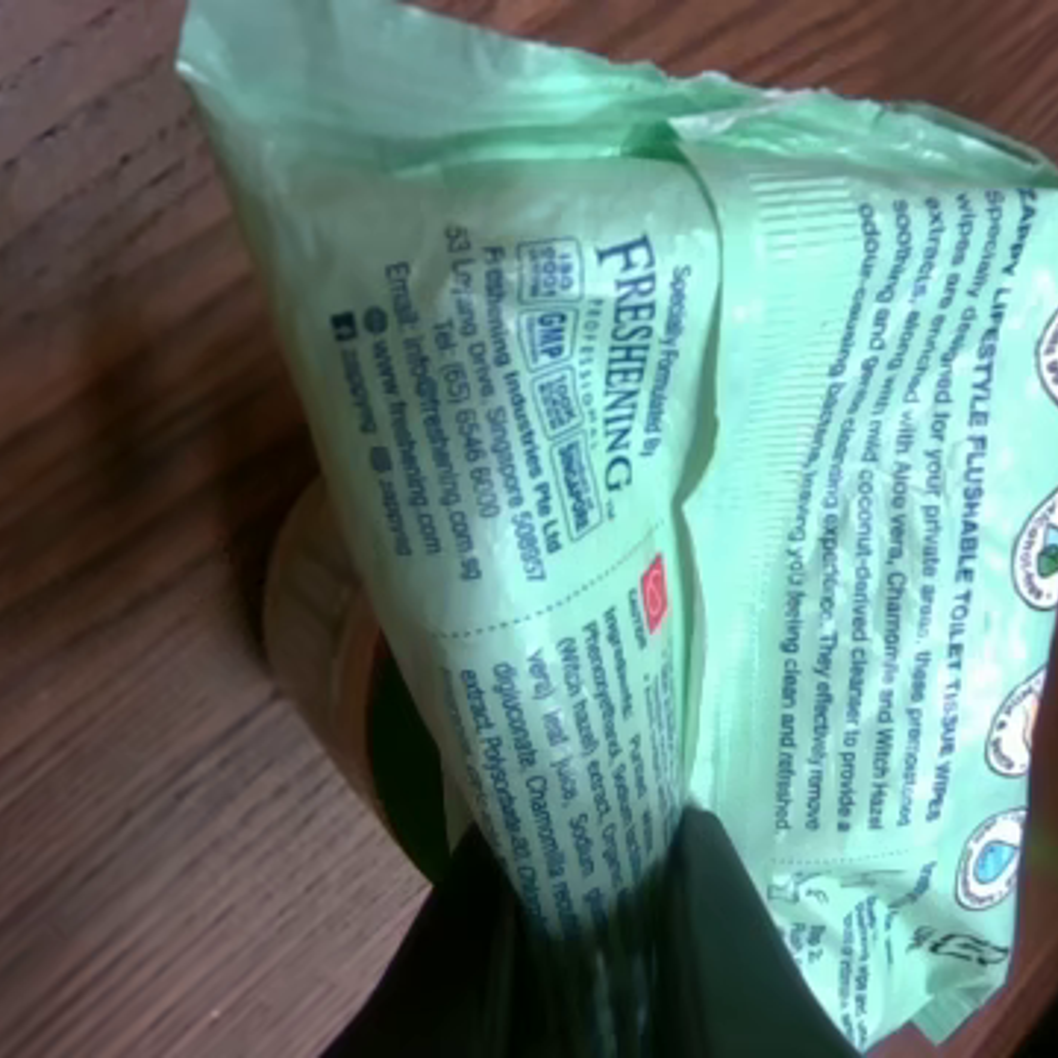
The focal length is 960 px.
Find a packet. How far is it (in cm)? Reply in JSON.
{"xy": [683, 310], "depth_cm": 6.9}
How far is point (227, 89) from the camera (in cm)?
6.7
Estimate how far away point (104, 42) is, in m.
0.14
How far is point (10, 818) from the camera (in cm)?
15.4
